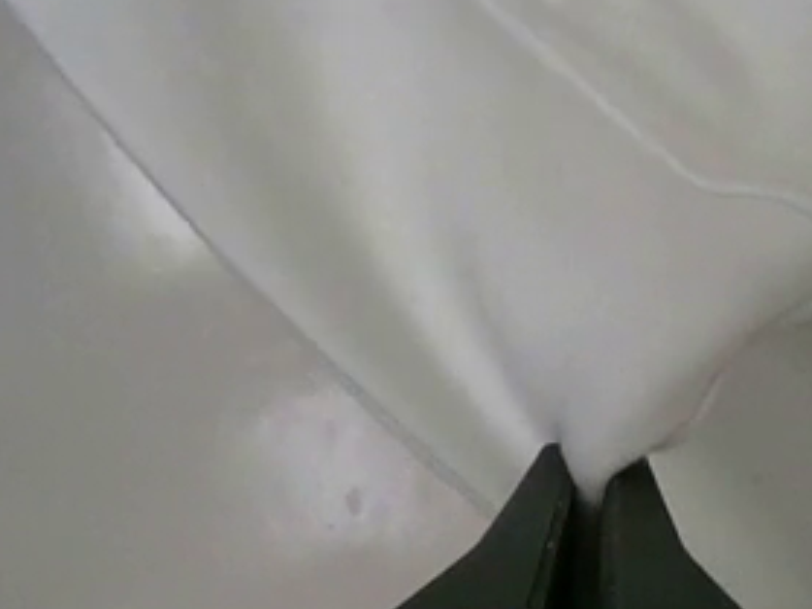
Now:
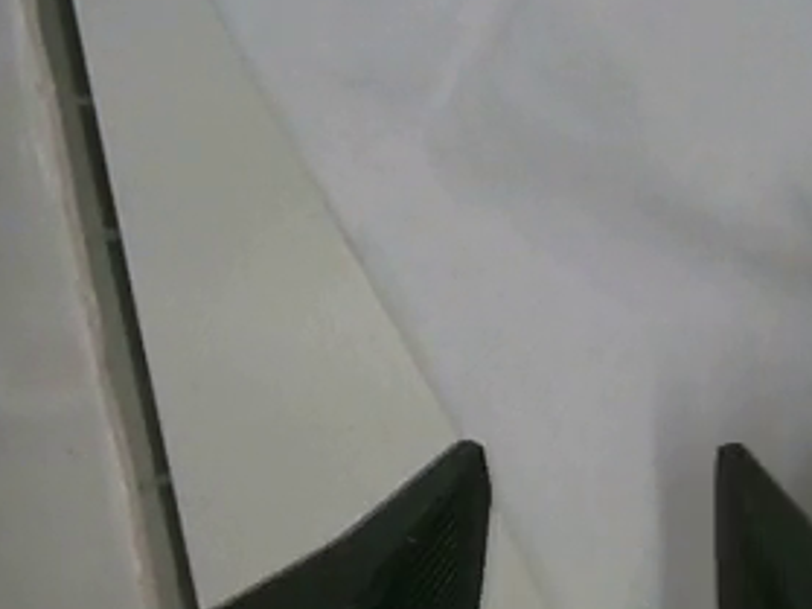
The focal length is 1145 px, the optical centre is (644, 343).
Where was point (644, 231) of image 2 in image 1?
out of view
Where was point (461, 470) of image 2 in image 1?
on the gripper
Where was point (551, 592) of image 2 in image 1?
out of view
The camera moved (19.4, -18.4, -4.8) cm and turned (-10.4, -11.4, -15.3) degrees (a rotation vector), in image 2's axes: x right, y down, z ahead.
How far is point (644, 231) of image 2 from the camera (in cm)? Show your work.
In image 1: out of view, so can't triangulate
Depth ≈ 19.7 cm
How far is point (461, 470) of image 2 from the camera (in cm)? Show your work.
In image 1: it moves with the camera, so can't triangulate
Depth ≈ 13.5 cm
